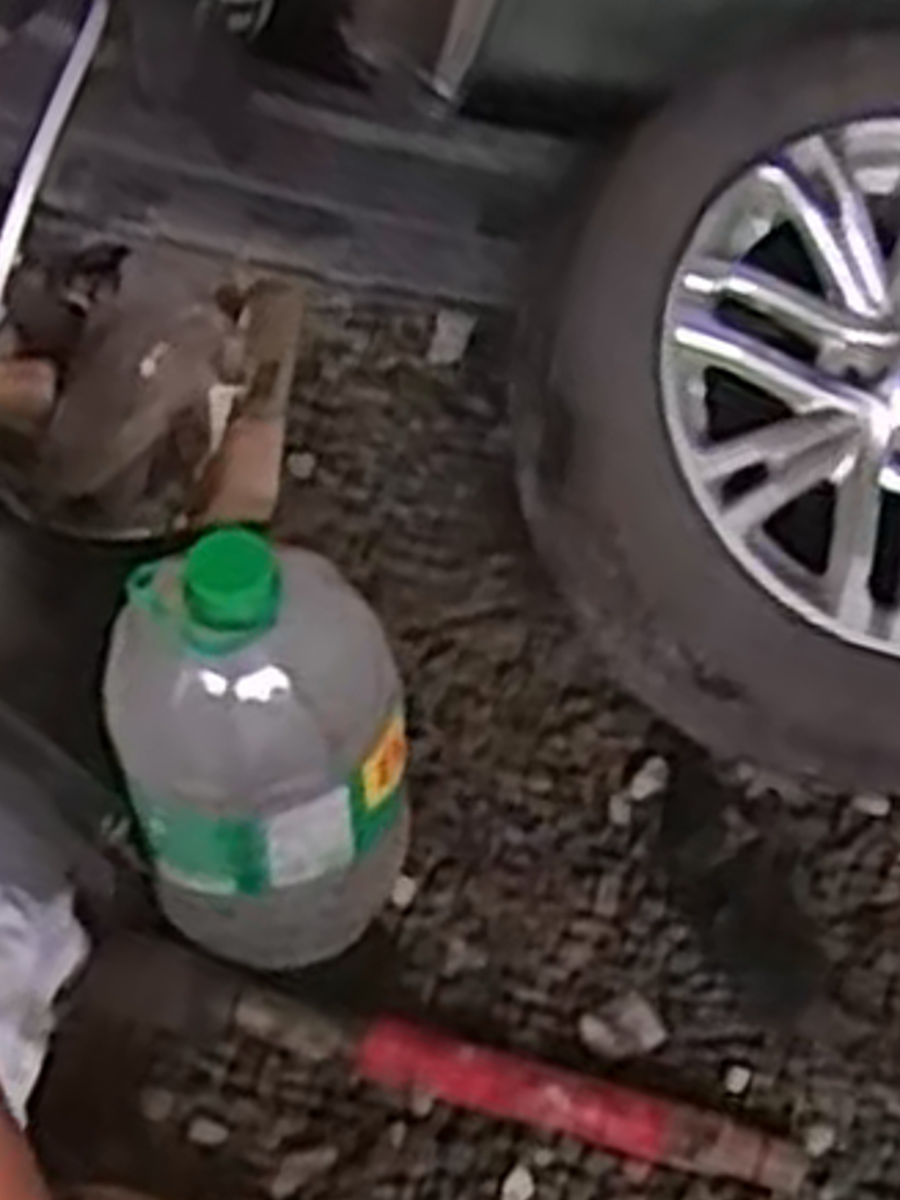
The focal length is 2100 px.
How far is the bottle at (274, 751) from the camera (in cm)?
129.3
